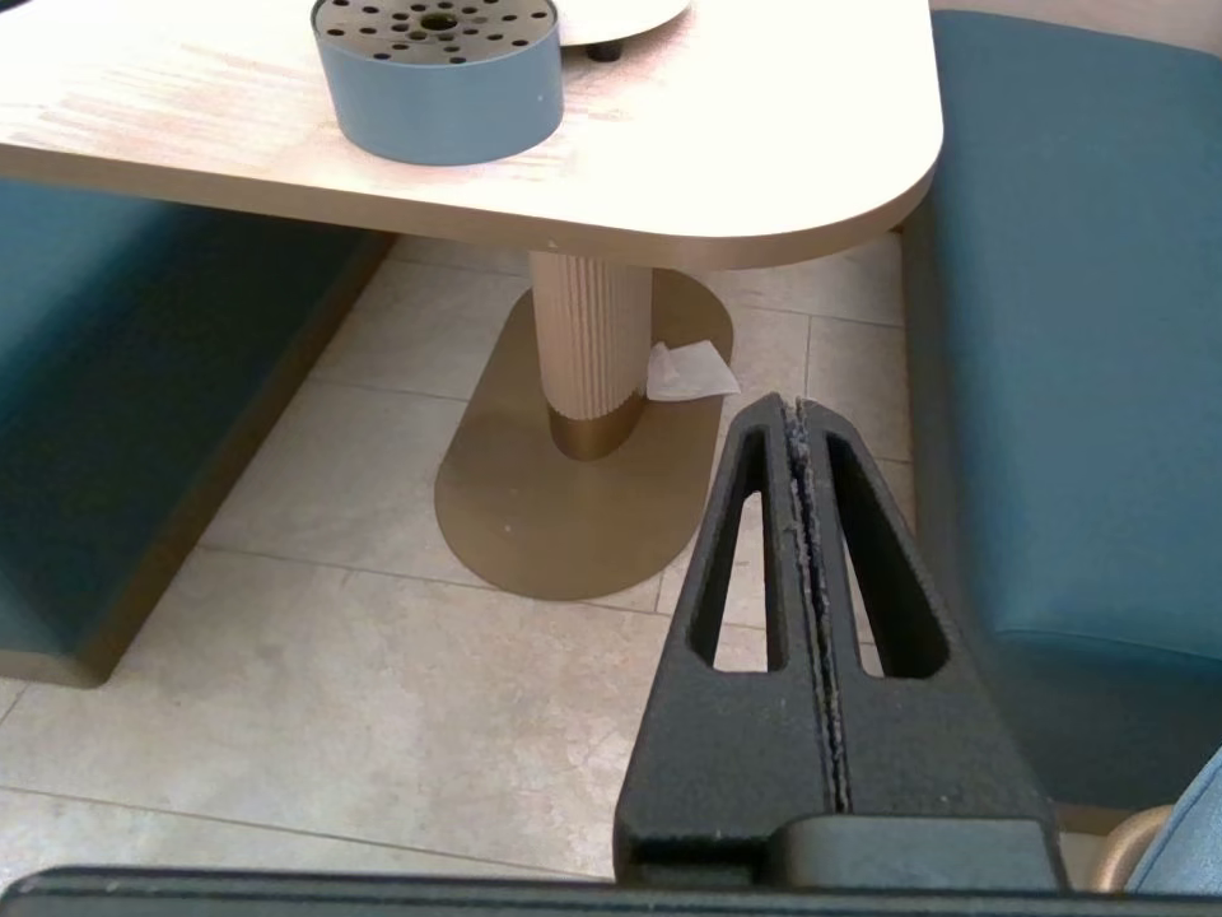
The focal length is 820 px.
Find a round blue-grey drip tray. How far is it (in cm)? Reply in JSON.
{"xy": [447, 65], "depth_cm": 37.6}
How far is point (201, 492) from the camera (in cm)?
106.1
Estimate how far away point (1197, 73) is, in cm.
123.0
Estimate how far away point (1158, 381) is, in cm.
78.7
